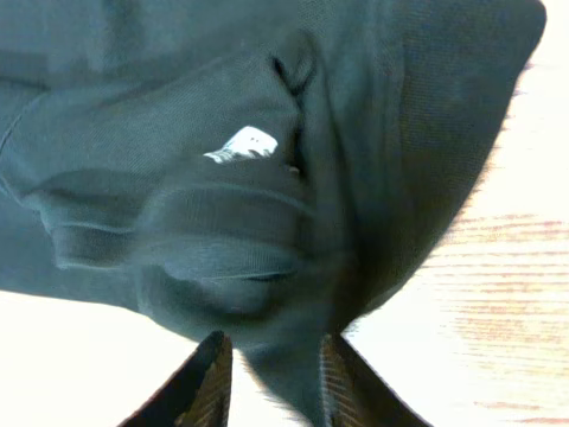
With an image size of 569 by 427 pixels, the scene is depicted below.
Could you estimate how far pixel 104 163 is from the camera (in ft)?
0.622

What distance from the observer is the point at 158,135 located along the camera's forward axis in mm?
182

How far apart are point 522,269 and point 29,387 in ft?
1.010

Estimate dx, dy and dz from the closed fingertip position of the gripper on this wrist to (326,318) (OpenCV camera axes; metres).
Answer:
(0.021, 0.013, 0.079)

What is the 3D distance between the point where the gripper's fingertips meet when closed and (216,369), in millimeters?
24

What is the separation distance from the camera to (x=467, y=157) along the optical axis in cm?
15.6

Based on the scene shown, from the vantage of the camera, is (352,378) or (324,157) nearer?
(352,378)

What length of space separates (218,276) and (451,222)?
0.104 metres

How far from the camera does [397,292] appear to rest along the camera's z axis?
0.177 metres

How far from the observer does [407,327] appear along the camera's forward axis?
0.592 ft

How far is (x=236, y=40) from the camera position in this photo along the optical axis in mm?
171

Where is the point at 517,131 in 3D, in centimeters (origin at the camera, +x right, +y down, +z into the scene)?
(9.0, -3.2, 14.9)

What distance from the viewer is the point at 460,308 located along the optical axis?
0.565 ft

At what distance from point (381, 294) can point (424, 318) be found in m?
0.023

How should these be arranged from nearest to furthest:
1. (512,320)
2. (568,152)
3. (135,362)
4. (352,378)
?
(352,378) → (568,152) → (512,320) → (135,362)

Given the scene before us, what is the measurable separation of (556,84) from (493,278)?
0.260 ft

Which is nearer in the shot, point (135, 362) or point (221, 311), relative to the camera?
point (221, 311)

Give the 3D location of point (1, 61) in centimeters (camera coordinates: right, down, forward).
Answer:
(-15.5, -8.3, 20.4)

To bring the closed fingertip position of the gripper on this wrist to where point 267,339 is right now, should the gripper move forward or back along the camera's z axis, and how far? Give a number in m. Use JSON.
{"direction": "forward", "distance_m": 0.082}

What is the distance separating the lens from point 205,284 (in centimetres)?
17.9

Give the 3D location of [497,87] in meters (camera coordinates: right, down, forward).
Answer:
(0.081, -0.048, 0.148)

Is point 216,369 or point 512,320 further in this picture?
point 512,320

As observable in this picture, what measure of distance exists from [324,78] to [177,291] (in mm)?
119

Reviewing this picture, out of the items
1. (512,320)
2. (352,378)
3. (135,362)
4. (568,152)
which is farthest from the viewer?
(135,362)

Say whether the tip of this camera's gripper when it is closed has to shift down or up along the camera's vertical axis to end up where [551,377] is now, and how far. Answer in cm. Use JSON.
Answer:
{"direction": "down", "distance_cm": 3.7}

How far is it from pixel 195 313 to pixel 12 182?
4.90 inches

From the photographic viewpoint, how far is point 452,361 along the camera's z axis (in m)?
0.179
